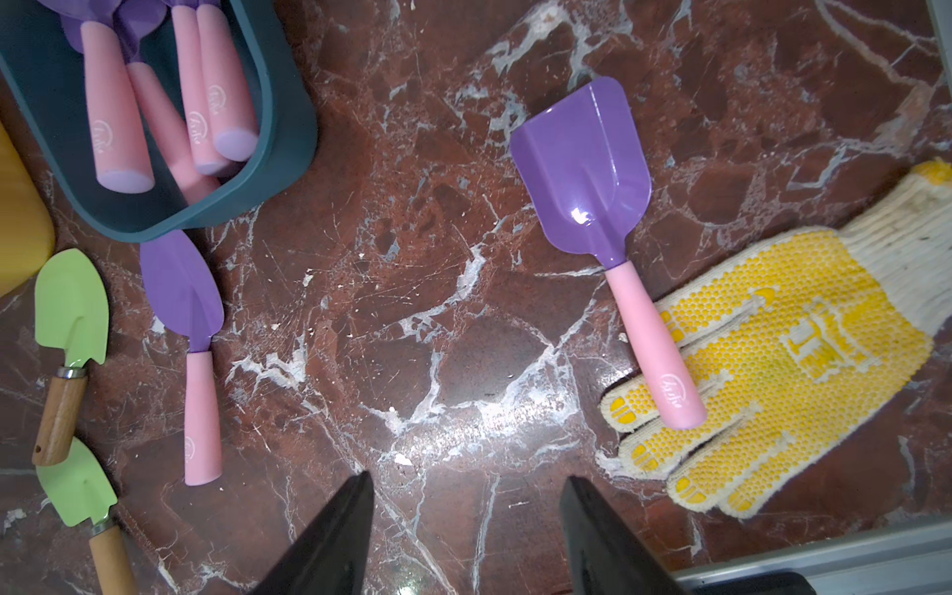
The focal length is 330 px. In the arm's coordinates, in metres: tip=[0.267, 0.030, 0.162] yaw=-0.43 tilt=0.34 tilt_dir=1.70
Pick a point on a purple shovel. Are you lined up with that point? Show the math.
Purple shovel: at (576, 147)
Where the gripper would land: (507, 332)
Offset right in the picture ~ 0.041 m
Offset up in the picture ~ 0.115 m
Picture right, in the arm's axes = (cos(yaw), sin(yaw)) = (cos(-0.43), sin(-0.43)) = (0.909, -0.417)
Picture up, in the arm's axes = (-sin(yaw), cos(yaw)) = (0.417, 0.909)
Move = offset right * picture right + offset up * picture up = 0.041 * (0.909, -0.417) + 0.115 * (0.417, 0.909) = (0.085, 0.087) m
Goal = tip + move = (0.267, 0.030) + (0.085, 0.087) = (0.352, 0.117) m
Distance to move = sqrt(0.085**2 + 0.087**2) = 0.122 m
Lined up (within 0.02 m)? 0.122 >= 0.02, so no
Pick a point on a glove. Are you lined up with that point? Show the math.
Glove: at (804, 329)
Where the gripper would land: (507, 332)
Offset right in the picture ~ 0.179 m
Offset up in the picture ~ 0.014 m
Picture right, in the arm's axes = (cos(yaw), sin(yaw)) = (cos(-0.43), sin(-0.43)) = (0.909, -0.417)
Picture up, in the arm's axes = (-sin(yaw), cos(yaw)) = (0.417, 0.909)
Move = offset right * picture right + offset up * picture up = 0.179 * (0.909, -0.417) + 0.014 * (0.417, 0.909) = (0.169, -0.062) m
Goal = tip + move = (0.267, 0.030) + (0.169, -0.062) = (0.436, -0.032) m
Distance to move = sqrt(0.169**2 + (-0.062)**2) = 0.180 m
Lined up (within 0.02 m)? 0.180 >= 0.02, so no
